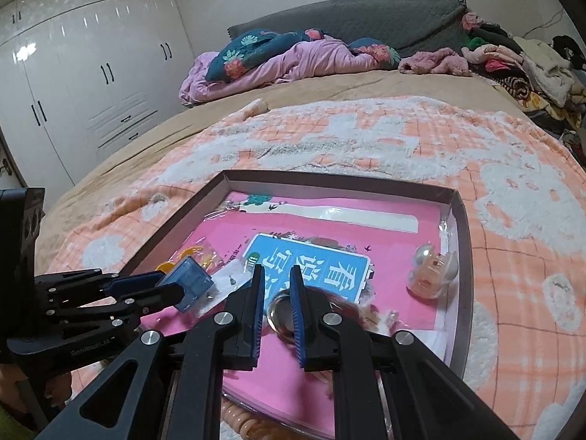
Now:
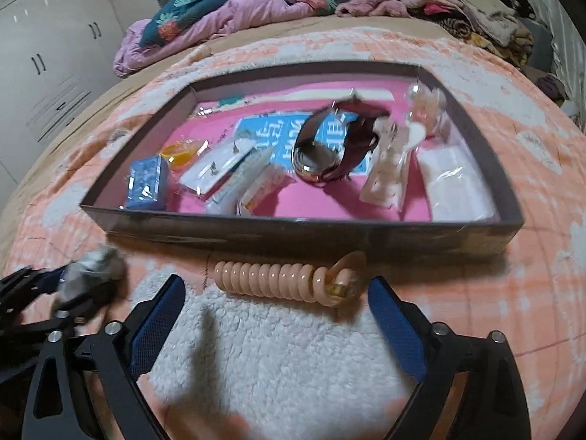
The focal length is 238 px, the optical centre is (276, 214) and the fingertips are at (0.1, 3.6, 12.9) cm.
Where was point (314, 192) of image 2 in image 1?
[283, 355]
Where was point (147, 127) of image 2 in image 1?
[179, 215]
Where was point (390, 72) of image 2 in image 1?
[423, 195]
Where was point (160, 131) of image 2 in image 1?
[189, 222]
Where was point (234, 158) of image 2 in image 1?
[231, 292]
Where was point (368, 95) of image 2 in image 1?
[392, 224]
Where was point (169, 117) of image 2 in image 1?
[200, 206]
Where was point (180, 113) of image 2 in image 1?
[212, 202]
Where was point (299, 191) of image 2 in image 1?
[272, 348]
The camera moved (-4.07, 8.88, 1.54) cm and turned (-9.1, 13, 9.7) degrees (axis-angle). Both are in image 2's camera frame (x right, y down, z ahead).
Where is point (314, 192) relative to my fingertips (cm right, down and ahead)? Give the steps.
Same point in image 1: (283, 355)
Lens distortion: too large to triangulate
Estimated depth ≈ 15.2 cm
Right of the camera = (x - centre x) · depth / focal length = (314 - 276) · 15.2 / 238 = 2.4 cm
Down from the camera = (y - centre y) · depth / focal length = (192 - 214) · 15.2 / 238 = -1.4 cm
From the fingertips = (right, down, depth) - fingertips = (2.4, -1.4, 15.2) - (0.1, 3.6, 12.9) = (2.3, -5.0, 2.3) cm
Is that point where the fingertips would close? no
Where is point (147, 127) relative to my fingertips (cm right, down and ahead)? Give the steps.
Same point in image 1: (179, 215)
Lens distortion: too large to triangulate
Estimated depth ≈ 22.3 cm
Right of the camera ≈ -14.4 cm
Down from the camera ≈ -9.7 cm
From the fingertips = (right, down, depth) - fingertips = (-14.4, -9.7, 22.3) - (0.1, 3.6, 12.9) = (-14.5, -13.3, 9.4) cm
Is that point where the fingertips would close? no
